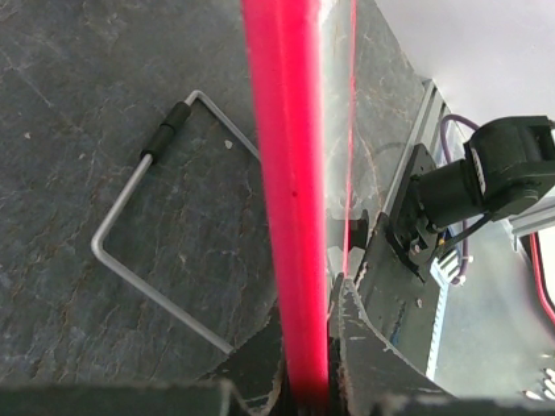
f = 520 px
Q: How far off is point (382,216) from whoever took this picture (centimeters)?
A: 49.4 centimeters
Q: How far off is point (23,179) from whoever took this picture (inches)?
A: 9.3 inches
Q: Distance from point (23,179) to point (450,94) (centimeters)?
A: 67.7 centimeters
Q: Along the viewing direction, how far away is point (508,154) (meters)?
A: 0.462 meters
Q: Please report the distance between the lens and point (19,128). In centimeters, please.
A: 24.3 centimeters
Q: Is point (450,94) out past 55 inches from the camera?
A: No
